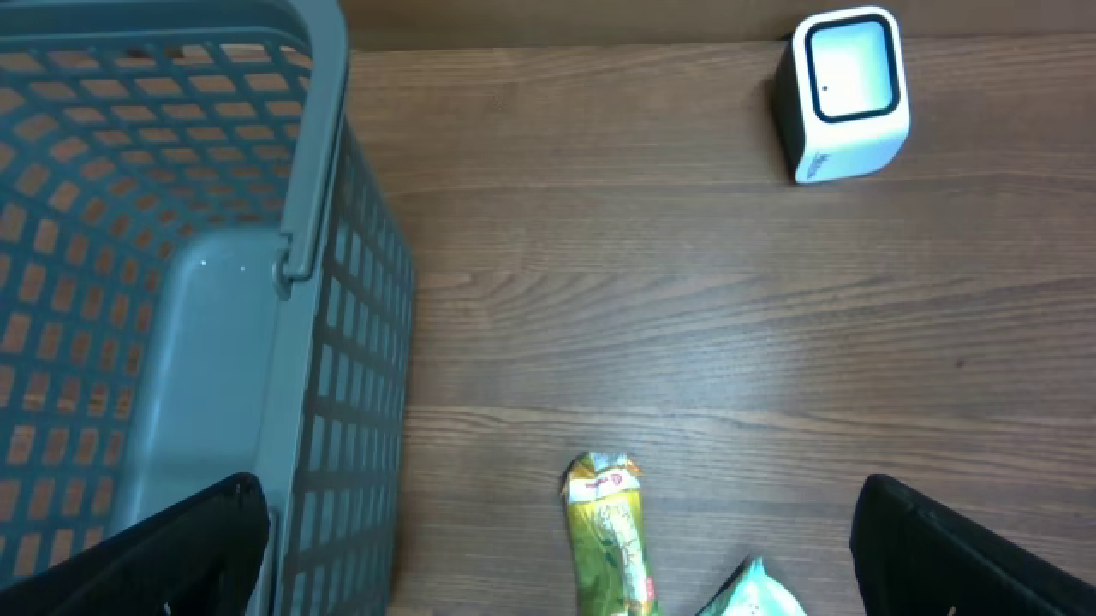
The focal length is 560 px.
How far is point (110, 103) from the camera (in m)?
0.349
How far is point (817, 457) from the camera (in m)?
0.453
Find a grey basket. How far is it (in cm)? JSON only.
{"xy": [208, 267], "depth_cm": 53.0}
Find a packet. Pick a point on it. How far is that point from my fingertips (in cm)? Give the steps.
Where the fingertips would meet: pixel (546, 506), depth ≈ 9.5 cm
Packet: pixel (603, 502), depth ≈ 41.8 cm
Forward = object depth - fingertip depth = 41.8 - 9.5 = 32.3 cm
Right of the fingertips ≈ 4.0 cm
Down from the fingertips ≈ 11.1 cm
Straight-line distance = √(forward² + right² + down²) = √(32.3² + 4.0² + 11.1²) = 34.4 cm
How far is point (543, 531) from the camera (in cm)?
45.3
